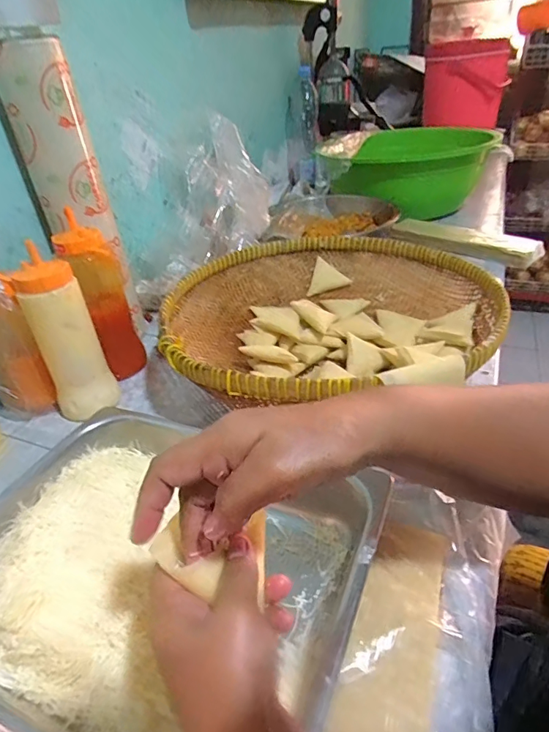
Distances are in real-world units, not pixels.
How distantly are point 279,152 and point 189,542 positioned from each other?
1.332 metres

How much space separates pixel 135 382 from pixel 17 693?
15.68 inches

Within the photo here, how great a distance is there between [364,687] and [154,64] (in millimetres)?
1041

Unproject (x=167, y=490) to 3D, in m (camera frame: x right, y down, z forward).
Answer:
(-0.056, 0.065, 0.241)

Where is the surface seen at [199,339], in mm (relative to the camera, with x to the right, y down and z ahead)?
(-106, -38, 651)

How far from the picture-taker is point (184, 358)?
49.3 cm

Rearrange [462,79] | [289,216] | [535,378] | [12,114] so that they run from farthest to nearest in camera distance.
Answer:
[535,378]
[462,79]
[289,216]
[12,114]

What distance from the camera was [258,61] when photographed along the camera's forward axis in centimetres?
120.3

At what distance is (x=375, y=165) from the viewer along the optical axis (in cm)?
101.5

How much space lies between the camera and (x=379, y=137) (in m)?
1.282

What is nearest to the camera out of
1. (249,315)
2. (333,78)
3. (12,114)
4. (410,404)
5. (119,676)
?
(410,404)

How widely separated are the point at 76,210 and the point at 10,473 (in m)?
0.350

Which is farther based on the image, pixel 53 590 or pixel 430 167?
pixel 430 167

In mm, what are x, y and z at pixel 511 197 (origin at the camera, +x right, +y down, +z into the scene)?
(998, -711, 1943)

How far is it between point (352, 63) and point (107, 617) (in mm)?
2225

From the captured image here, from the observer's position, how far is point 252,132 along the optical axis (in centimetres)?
126.8

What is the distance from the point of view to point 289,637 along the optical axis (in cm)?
34.2

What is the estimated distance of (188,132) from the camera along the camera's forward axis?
89.9 cm

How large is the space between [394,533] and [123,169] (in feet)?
2.427

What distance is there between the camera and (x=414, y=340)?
614 mm

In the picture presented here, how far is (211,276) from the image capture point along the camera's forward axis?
0.715m

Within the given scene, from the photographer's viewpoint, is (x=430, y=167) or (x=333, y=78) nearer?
(x=430, y=167)

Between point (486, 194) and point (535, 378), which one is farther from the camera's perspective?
point (535, 378)
